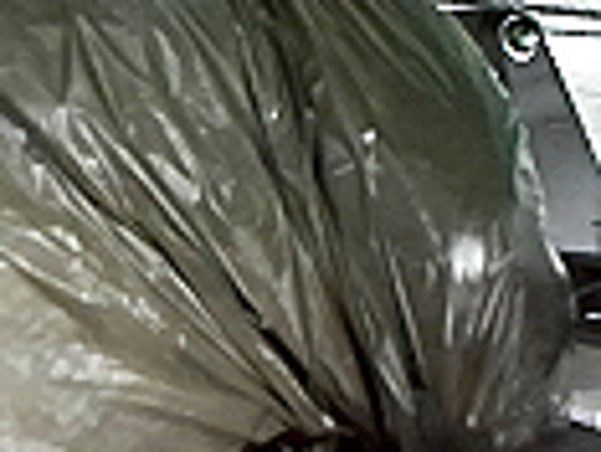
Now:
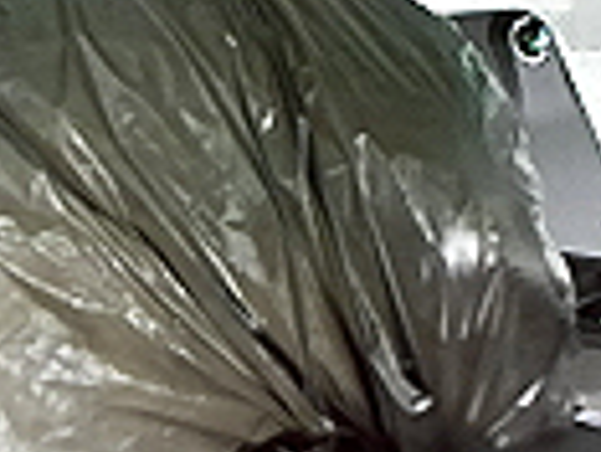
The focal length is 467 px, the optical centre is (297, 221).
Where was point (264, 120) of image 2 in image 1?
[270, 113]
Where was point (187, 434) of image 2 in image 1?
[192, 432]
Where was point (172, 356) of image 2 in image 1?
[175, 352]
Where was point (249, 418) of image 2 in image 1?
[250, 416]
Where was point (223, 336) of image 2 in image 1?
[223, 332]
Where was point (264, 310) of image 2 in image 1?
[269, 308]
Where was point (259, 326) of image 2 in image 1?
[264, 323]
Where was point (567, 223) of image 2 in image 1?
[563, 221]
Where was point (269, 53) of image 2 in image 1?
[275, 42]
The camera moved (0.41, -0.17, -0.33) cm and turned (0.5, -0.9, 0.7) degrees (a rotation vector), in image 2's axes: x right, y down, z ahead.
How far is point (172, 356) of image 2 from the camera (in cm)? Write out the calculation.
Same point in image 1: (175, 352)
Lens distortion: small
With the camera's turn undone = (175, 352) rotated by (-0.5, 0.9, -0.7) degrees = (184, 357)
Disparity in x = 184 - 172 = 12 px
Pixels from centre = 184 - 297 = -113 px
Depth = (focal length * move right - pixels from centre * move ahead) / disparity = (467 * 0.41 - (-113) * (-0.33)) / 12 = (191.47 - 37.29) / 12 = 154.18 / 12 = 12.8 cm
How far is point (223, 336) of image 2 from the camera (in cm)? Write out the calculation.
Same point in image 1: (223, 332)
Lens distortion: small
With the camera's turn undone = (223, 332) rotated by (-0.5, 0.9, -0.7) degrees = (232, 337)
Disparity in x = 232 - 223 = 9 px, too small to triangulate
Depth: about 13.3 cm
